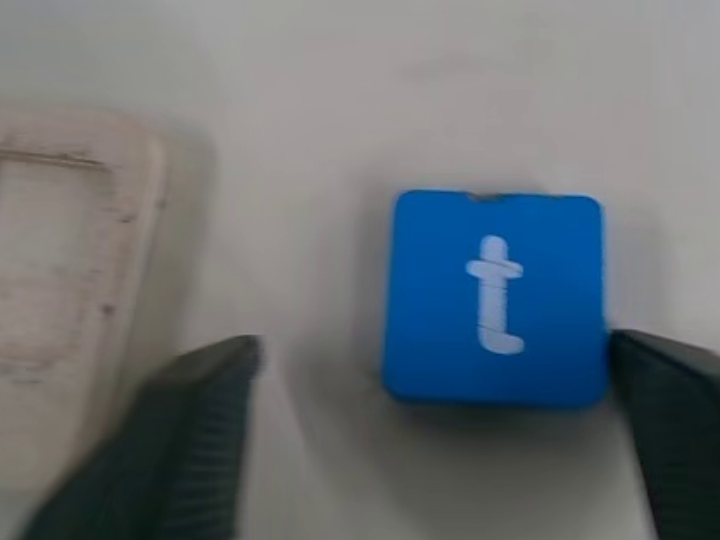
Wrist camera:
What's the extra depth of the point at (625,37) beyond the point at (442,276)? The point at (625,37) is farther by 2.1 centimetres.
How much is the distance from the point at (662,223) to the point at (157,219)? approx 8.3 centimetres
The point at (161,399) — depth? That's 7.5 centimetres.
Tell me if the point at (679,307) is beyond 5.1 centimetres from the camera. Yes
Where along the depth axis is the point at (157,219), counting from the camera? I'd estimate 11.5 centimetres.
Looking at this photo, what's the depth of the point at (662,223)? It's roughly 11.1 centimetres from the lens.
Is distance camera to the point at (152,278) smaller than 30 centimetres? Yes
